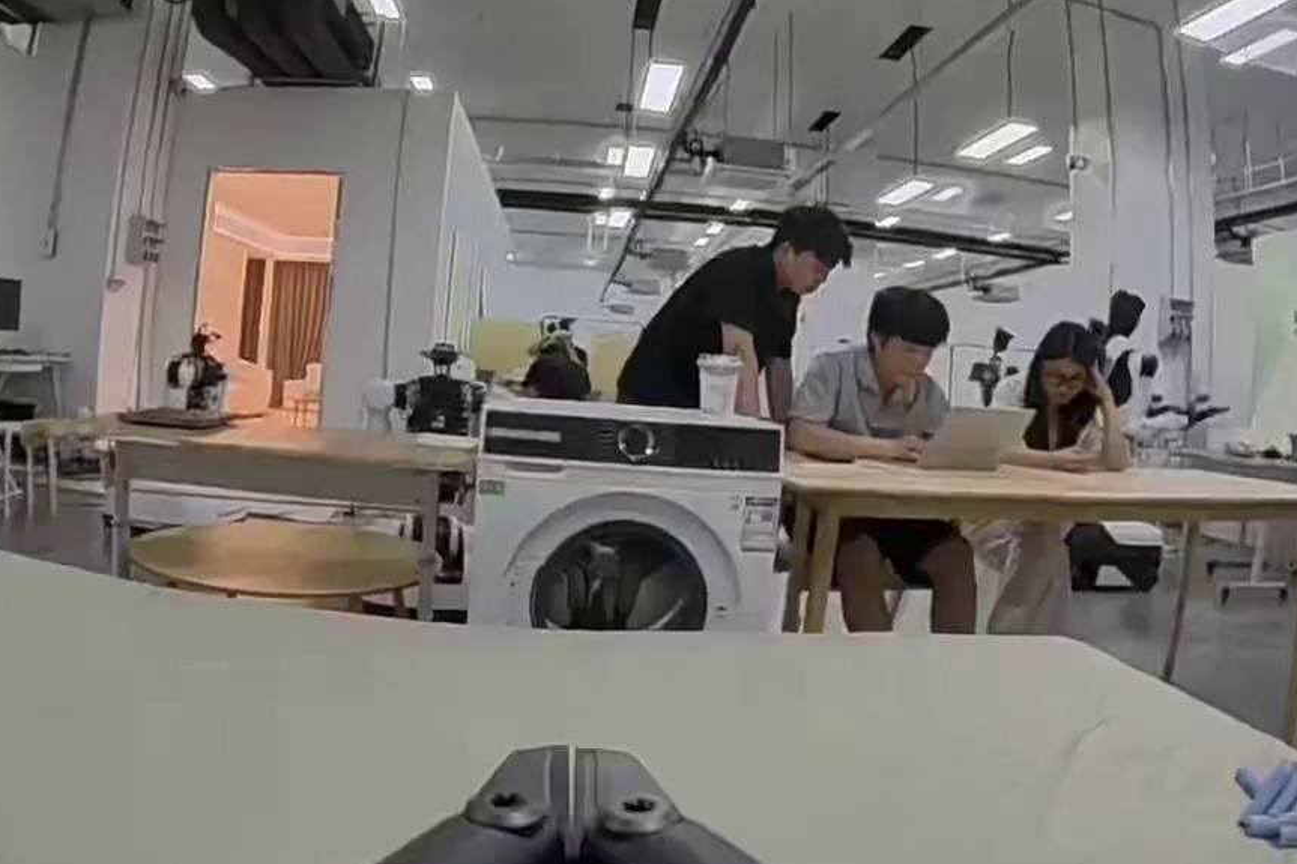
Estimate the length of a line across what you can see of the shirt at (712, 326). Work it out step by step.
Actual span ≈ 53.8 cm
Edge pixels: (621, 376), (782, 289)
Span in pixels = √((782 − 621)² + (376 − 289)²) = 183 px
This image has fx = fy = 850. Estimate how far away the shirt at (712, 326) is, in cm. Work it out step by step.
Depth = focal length × actual span ÷ span in pixels = 850 × 53.8 ÷ 183 = 249.9 cm
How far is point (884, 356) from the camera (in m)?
2.337
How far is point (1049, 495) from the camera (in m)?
1.624
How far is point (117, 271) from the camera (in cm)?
591.3
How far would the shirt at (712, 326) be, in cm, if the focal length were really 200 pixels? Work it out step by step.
Depth = focal length × actual span ÷ span in pixels = 200 × 53.8 ÷ 183 = 58.8 cm
